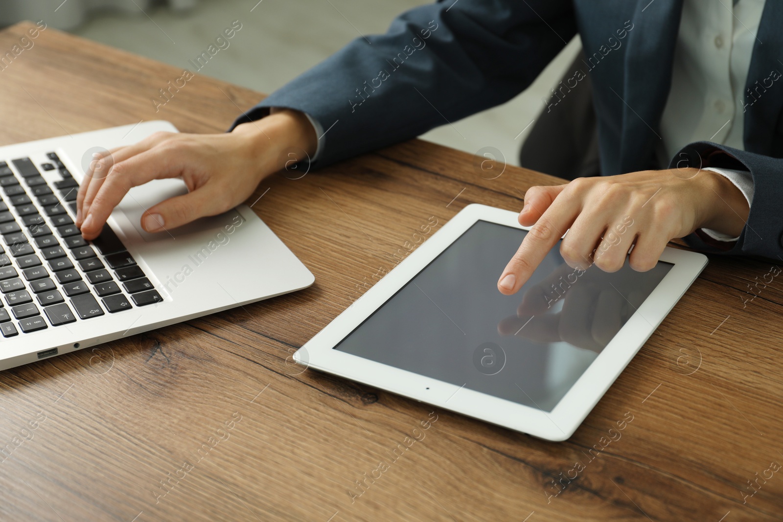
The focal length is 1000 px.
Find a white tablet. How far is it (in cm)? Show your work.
Location: (500, 332)
Endpoints: (297, 351), (663, 317)
Size in pixels = sqrt((663 - 297)**2 + (351 - 317)**2) = 368 px
Physical size ~ 23.4 cm
Distance from the camera = focal length * physical size / size in pixels = 1000 * 23.4 / 368 = 63.6 cm
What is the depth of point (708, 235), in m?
0.711
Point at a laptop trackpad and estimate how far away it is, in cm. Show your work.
Location: (160, 194)
Endpoints: (123, 200), (242, 220)
Size in pixels = sqrt((242 - 123)**2 + (220 - 200)**2) = 121 px
Physical size ~ 9.1 cm
Distance from the camera = focal length * physical size / size in pixels = 1000 * 9.1 / 121 = 75.2 cm
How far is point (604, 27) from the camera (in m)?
0.919
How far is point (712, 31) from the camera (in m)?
0.881
